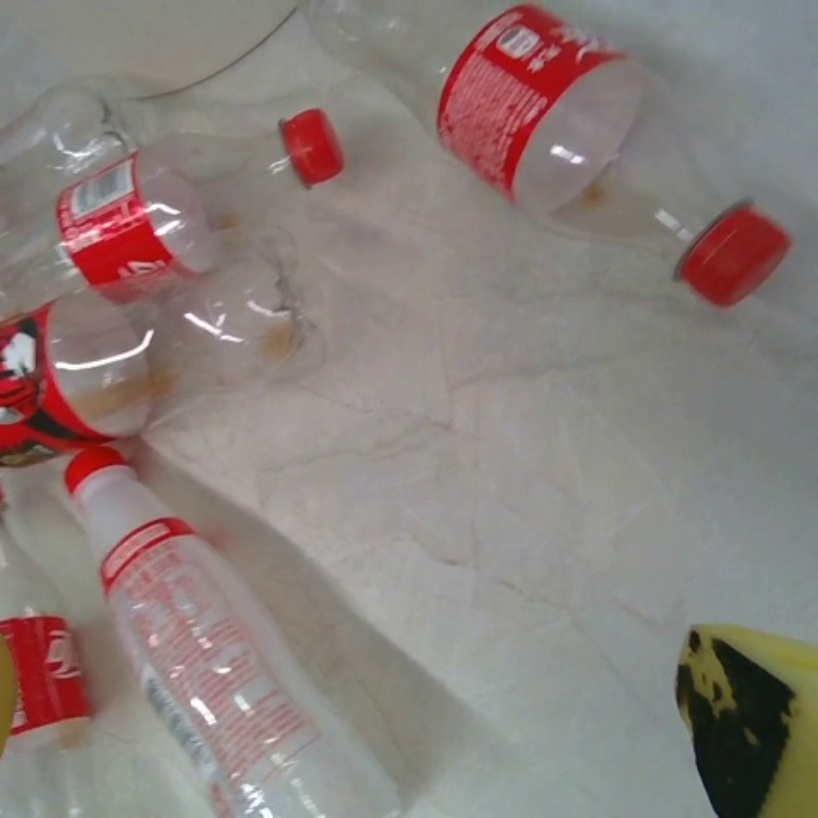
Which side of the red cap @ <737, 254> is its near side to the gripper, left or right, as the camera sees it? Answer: left
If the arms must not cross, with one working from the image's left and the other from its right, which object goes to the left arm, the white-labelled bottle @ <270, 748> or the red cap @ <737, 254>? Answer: the white-labelled bottle
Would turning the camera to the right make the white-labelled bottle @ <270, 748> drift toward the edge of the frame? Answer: yes
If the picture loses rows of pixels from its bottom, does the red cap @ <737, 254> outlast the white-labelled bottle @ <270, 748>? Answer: yes
